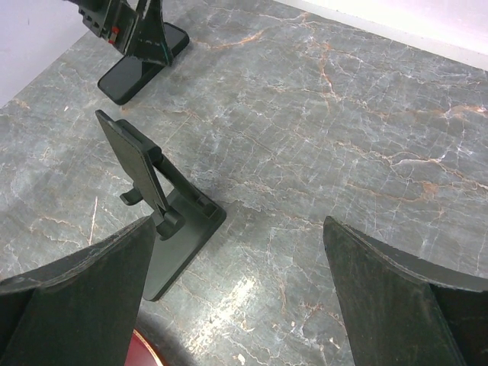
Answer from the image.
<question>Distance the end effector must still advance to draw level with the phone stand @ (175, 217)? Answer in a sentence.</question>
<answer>The gripper's remaining advance to be level with the phone stand @ (175, 217) is 6.0 cm.</answer>
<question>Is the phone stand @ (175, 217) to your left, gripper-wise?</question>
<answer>yes</answer>
